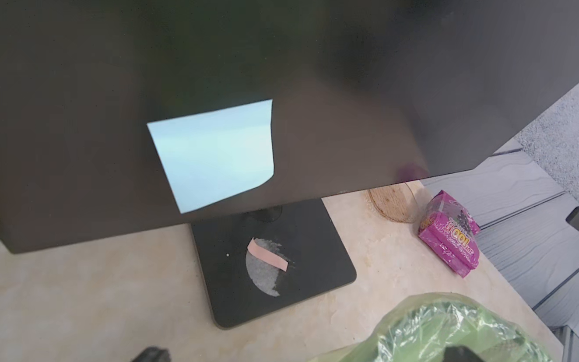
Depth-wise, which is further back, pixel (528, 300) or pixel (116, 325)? pixel (528, 300)
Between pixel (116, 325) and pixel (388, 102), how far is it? 35.7 cm
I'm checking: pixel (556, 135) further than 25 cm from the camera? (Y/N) Y
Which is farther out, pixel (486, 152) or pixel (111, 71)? pixel (486, 152)
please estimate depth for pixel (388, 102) 23.4 cm
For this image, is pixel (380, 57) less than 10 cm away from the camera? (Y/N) N
